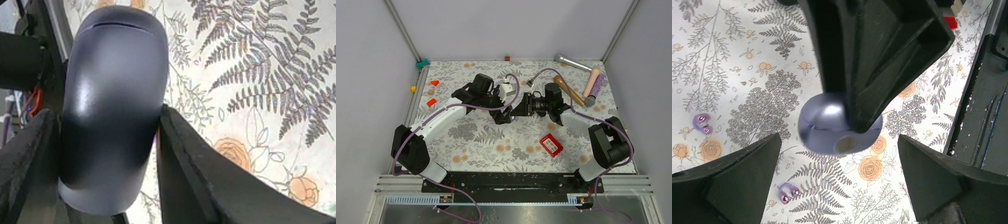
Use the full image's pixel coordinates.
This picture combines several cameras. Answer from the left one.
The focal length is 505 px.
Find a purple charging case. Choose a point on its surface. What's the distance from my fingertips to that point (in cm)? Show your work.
Where the fingertips would meet: at (107, 116), depth ≈ 14.9 cm
Purple charging case: at (113, 59), depth ≈ 12.8 cm
Ahead = object depth - fingertip depth = 12.8 - 14.9 = -2.1 cm
Right of the fingertips ≈ 0.2 cm
Down from the fingertips ≈ -1.7 cm
Distance = √(ahead² + right² + down²) = √((-2.1)² + 0.2² + (-1.7)²) = 2.7 cm
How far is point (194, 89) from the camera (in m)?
0.362
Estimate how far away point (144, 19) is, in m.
0.137
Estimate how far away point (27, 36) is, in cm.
55.6
